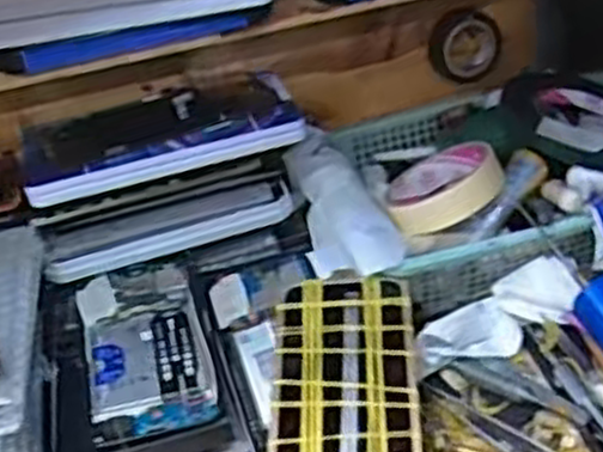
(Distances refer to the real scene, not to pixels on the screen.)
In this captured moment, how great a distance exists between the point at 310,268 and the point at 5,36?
237 millimetres

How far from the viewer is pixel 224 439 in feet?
1.690

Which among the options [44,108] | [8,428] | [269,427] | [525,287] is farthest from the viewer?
[44,108]

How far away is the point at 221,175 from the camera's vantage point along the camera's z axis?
2.077ft

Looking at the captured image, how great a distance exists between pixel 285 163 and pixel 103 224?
144mm

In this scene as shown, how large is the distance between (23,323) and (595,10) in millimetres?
666

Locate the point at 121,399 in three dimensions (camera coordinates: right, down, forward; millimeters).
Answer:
(-103, 100, 534)

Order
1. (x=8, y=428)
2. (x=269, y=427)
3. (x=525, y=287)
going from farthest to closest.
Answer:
(x=525, y=287) > (x=269, y=427) > (x=8, y=428)

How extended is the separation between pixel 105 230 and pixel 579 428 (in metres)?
0.334

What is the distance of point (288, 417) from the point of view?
0.523 m

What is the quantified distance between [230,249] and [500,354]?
0.204 m

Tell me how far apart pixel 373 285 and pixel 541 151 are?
0.527ft

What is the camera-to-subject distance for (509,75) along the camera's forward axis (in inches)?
28.08

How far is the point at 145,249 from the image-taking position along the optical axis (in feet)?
2.097

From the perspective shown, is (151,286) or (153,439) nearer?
(153,439)

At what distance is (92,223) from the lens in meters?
0.628

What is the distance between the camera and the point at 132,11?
55.7cm

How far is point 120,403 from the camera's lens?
0.531 metres

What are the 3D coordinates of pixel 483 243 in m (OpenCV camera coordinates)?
(0.118, 0.011, 0.584)

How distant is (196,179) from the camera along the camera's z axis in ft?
2.052

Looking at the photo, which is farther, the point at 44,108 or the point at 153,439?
the point at 44,108

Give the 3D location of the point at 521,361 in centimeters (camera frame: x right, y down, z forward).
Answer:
(14.4, 8.9, 58.6)
